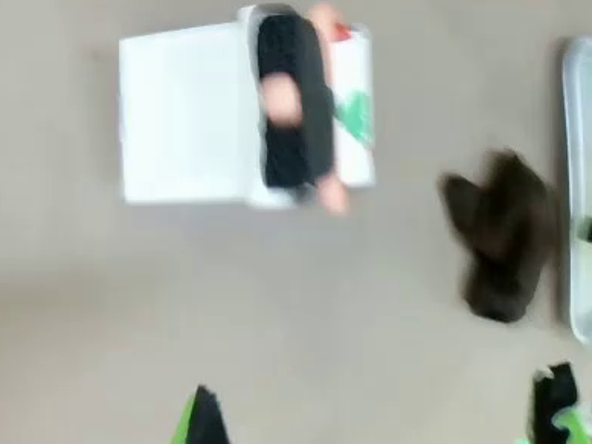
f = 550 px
The cloth at x=501, y=234 has a depth from the camera of 477 millimeters.
The camera sees the spot at pixel x=60, y=179 at a depth of 319 millimeters.
The Euclidean distance from the spot at pixel x=496, y=225 to the table at x=20, y=327 measures 396 millimeters.
